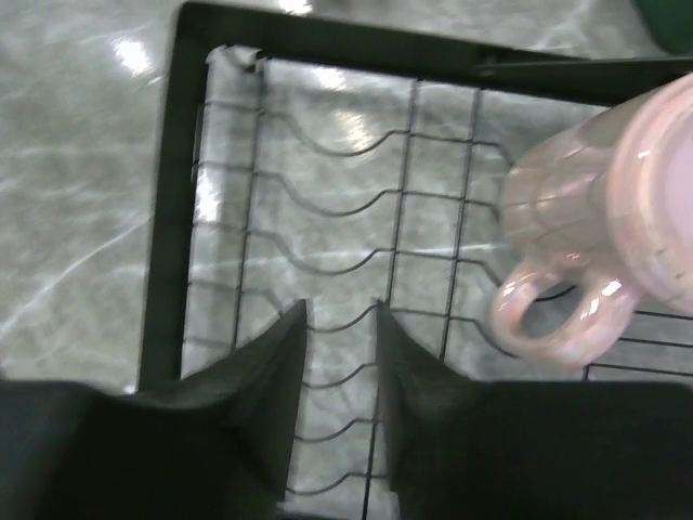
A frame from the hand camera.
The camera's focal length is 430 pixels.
Operator: I'm trying to tell which is farther from the camera, the point at (604, 223) or the point at (36, 95).
Robot: The point at (36, 95) is further away.
Operator: depth of the point at (227, 348)
Robot: Roughly 283 mm from the viewpoint.
Operator: does the point at (256, 167) sit further than 700 mm away from the lens
True or false?
Robot: false
Operator: What distance separates the point at (422, 231) from the camera?
Robot: 277 mm, roughly.
